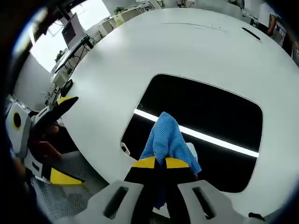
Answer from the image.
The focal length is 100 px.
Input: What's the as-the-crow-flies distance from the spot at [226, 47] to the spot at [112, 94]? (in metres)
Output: 0.336
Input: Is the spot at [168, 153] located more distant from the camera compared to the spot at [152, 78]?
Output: No.
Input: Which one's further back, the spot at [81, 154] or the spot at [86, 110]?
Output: spot at [86, 110]
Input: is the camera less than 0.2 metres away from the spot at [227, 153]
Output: Yes.
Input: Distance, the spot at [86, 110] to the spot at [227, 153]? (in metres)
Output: 0.315
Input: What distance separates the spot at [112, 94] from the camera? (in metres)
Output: 0.205
